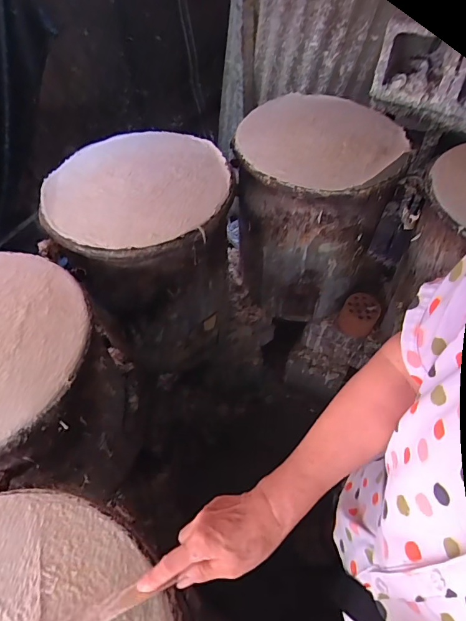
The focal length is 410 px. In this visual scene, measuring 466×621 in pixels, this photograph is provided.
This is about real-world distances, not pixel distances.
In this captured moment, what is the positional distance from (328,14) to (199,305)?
98.5cm

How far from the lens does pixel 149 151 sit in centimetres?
88.0

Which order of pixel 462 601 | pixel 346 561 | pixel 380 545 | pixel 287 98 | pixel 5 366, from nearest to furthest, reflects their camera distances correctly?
pixel 462 601 < pixel 380 545 < pixel 346 561 < pixel 5 366 < pixel 287 98

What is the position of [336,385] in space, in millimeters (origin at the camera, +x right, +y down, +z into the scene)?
(325, 235, 1287)

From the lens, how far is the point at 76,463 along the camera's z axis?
0.73m

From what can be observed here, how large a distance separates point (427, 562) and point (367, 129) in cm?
92.0

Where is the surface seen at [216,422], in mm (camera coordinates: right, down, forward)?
(-52, 352, 1284)

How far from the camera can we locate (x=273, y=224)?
0.97 meters

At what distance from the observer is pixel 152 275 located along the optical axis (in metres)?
0.79

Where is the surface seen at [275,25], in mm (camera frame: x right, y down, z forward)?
(138, -938, 1352)

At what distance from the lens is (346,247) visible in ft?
3.29

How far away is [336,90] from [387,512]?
1.43 metres

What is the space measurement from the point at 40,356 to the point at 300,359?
873mm

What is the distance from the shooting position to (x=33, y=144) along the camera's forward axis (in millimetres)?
1431

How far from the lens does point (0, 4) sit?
111.9cm

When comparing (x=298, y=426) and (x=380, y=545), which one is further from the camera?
(x=298, y=426)

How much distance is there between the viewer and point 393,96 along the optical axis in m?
1.19

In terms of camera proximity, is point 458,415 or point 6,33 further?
point 6,33

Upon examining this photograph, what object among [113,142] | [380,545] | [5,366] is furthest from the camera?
[113,142]

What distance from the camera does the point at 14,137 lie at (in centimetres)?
136.1

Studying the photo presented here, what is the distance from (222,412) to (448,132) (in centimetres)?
107.4

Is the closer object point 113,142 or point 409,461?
point 409,461

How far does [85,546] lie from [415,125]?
1.33 meters
